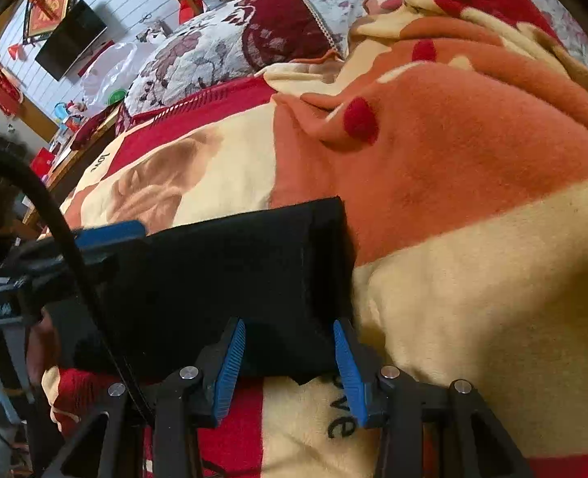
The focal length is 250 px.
**Question:** Calculate the distance from the spot at pixel (494, 321) to the spot at pixel (361, 317). [mm] Digits only.
**Answer:** 79

**Question:** Which is at a greater distance from the camera, the spot at pixel (210, 73) or the spot at pixel (494, 321)?
**Answer:** spot at pixel (210, 73)

**Question:** I'd like the distance from the camera to the spot at pixel (394, 416). [mm] Digits only.
**Answer:** 53

**Question:** From the spot at pixel (394, 416), how far is the spot at pixel (255, 334)? [mm] Digits only.
**Answer:** 88

**Question:** Roughly how much farther back than the spot at pixel (469, 291) is the spot at pixel (255, 334)? [mm] Digits only.
**Answer:** 52

**Question:** Need depth of the spot at pixel (361, 317) from the camera. [mm] Digits only.
**Answer:** 132

**Question:** Find the distance between the spot at pixel (310, 244) and the spot at pixel (210, 73). [mm] Digits only.
**Answer:** 415

